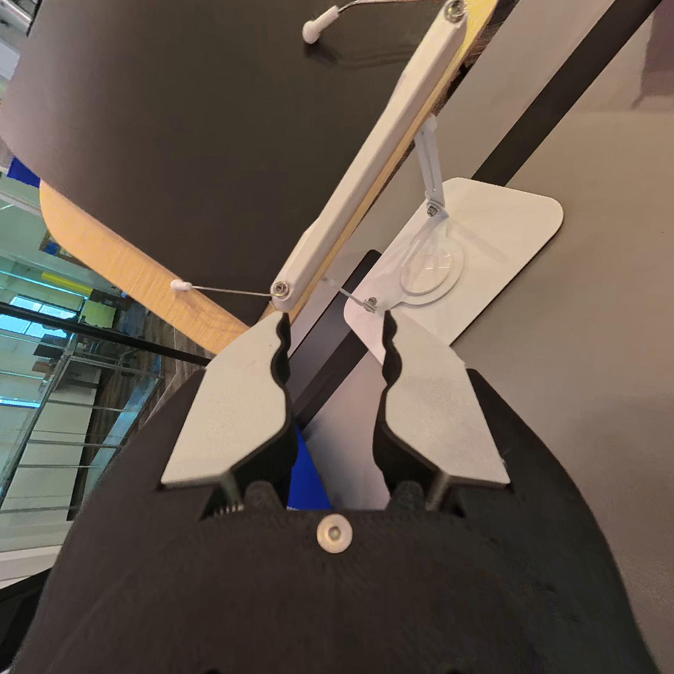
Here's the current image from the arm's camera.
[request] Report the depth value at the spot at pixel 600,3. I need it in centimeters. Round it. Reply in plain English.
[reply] The spot at pixel 600,3 appears at a camera distance of 30 cm.
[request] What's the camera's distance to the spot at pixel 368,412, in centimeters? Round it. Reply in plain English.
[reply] In this image, the depth of the spot at pixel 368,412 is roughly 33 cm.
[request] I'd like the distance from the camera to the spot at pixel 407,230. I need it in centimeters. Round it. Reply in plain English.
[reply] The distance from the camera to the spot at pixel 407,230 is 38 cm.
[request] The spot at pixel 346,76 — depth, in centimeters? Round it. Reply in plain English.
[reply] The scene depth at the spot at pixel 346,76 is 19 cm.
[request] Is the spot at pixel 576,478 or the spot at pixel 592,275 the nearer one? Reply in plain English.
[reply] Measured from the camera, the closer of the spot at pixel 576,478 and the spot at pixel 592,275 is the spot at pixel 576,478.
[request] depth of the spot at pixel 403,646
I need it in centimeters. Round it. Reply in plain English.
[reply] The camera is separated from the spot at pixel 403,646 by 4 cm.
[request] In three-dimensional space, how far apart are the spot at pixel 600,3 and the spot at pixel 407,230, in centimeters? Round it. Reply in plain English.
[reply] The distance from the spot at pixel 600,3 to the spot at pixel 407,230 is 29 cm.
